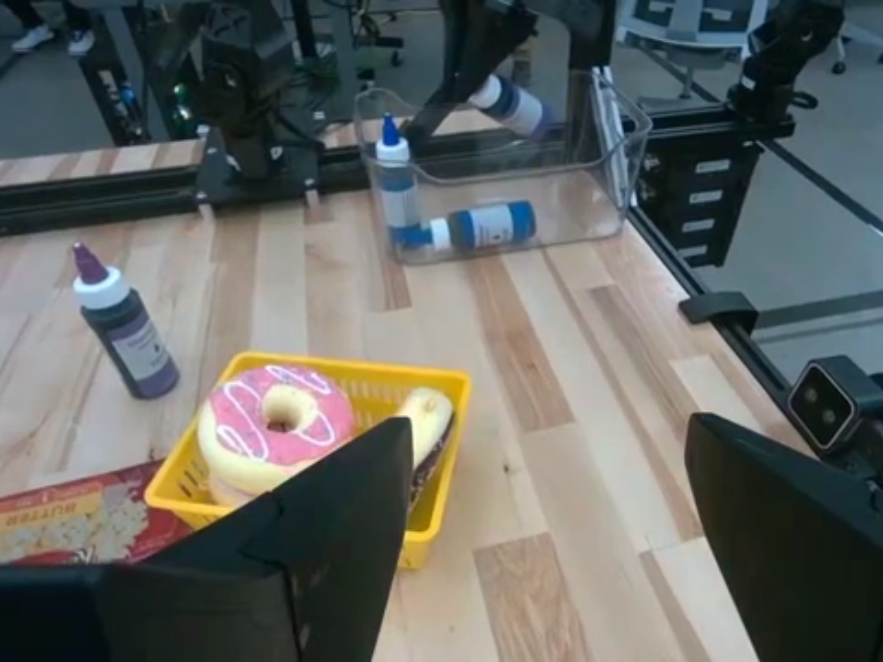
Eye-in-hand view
In the pointing direction, the distance still to close between the jaws and the small purple bottle is 26.7 cm.
To reach the pink-iced donut at x=275, y=414, the hand has to go left.
Looking down the gripper's axis, the fingertips are behind the pink-iced donut at x=275, y=414 by 20.7 cm.
